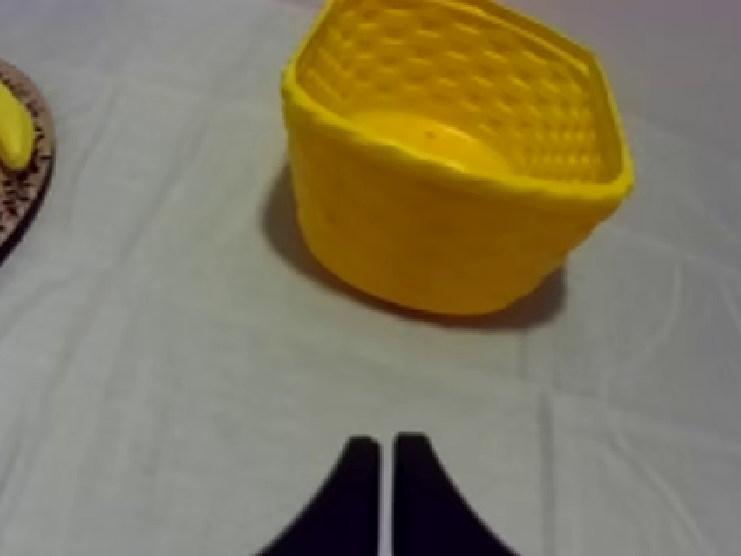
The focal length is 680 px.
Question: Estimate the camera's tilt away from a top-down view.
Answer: about 46 degrees

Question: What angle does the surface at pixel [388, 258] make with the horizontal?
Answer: about 82 degrees

